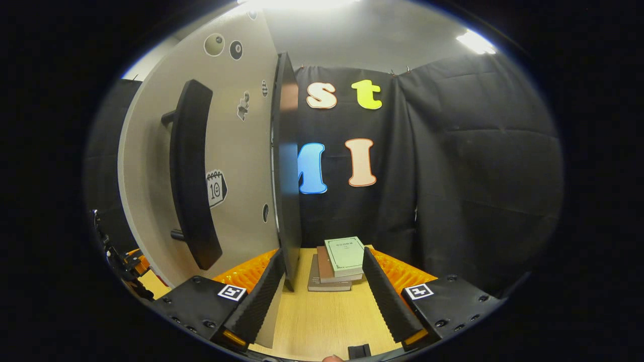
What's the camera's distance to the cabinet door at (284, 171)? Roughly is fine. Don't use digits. Four hundred thirty-four millimetres
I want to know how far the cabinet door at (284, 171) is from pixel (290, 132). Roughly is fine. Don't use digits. One hundred sixty millimetres
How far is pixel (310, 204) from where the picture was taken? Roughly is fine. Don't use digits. Eight hundred thirty-three millimetres
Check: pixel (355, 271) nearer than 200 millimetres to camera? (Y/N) N
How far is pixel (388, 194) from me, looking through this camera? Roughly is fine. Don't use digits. Eight hundred seventy-three millimetres
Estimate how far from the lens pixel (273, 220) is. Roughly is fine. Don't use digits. Four hundred nine millimetres
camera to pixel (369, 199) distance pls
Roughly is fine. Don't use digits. Eight hundred seventy-two millimetres
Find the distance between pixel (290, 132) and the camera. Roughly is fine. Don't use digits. Four hundred ninety-one millimetres
